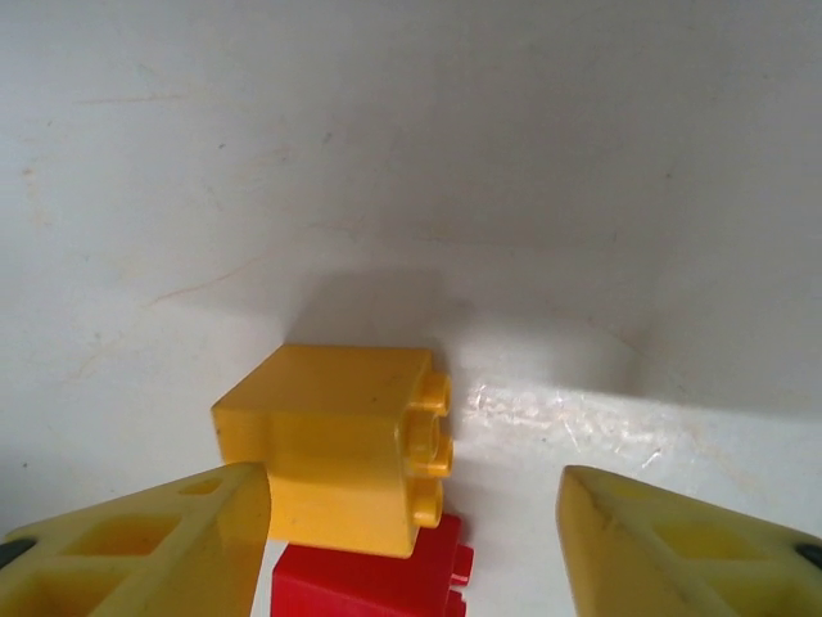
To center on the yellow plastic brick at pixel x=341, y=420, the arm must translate left.
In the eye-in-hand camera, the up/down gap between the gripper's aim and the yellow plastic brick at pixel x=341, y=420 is 12 mm up.
